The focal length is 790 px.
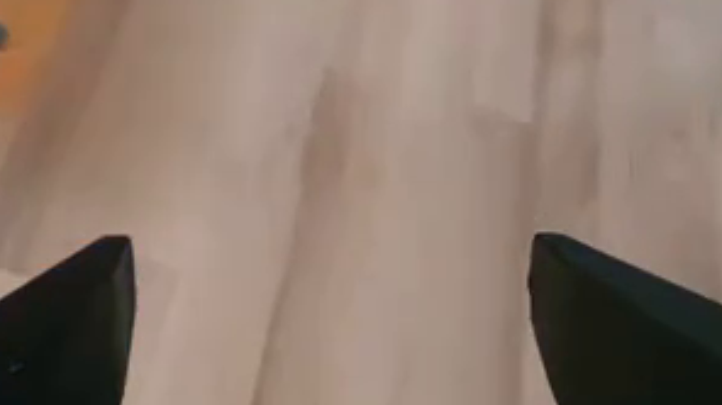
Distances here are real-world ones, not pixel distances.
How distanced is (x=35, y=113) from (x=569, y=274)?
1.016 feet

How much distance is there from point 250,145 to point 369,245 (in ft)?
0.260

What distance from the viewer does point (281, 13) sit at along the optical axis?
1.427 ft

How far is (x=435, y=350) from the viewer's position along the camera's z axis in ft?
1.336

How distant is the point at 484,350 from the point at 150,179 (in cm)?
19.1

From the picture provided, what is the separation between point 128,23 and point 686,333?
356 mm

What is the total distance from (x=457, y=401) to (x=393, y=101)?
16.3 cm

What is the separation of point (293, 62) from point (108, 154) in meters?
0.119

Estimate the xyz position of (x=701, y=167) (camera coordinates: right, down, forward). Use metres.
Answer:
(0.223, -0.025, 0.551)

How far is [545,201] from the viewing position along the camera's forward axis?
47.6 centimetres

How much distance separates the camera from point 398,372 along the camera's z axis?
1.291ft

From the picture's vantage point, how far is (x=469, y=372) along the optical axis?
16.22 inches

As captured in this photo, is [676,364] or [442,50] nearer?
[676,364]

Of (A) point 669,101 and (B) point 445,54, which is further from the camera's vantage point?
(A) point 669,101

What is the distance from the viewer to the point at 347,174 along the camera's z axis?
1.372ft

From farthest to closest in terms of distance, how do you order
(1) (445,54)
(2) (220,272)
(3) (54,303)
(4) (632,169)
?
(4) (632,169) → (1) (445,54) → (2) (220,272) → (3) (54,303)

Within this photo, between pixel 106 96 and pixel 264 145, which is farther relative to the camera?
pixel 264 145

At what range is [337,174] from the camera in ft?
1.362

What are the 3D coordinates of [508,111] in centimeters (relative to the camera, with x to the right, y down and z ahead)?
(8.7, -5.6, 48.7)

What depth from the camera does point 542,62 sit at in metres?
0.517

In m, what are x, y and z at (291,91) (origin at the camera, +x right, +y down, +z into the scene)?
(-0.038, -0.060, 0.419)

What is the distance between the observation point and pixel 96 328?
0.283ft

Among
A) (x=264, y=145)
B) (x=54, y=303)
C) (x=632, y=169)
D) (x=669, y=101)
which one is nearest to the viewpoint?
(x=54, y=303)
